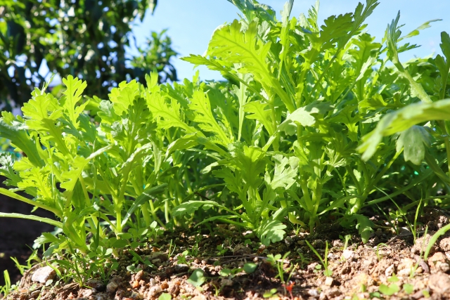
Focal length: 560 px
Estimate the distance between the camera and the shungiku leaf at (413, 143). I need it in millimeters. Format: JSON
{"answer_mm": 608}
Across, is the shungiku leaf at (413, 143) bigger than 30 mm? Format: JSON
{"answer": true}
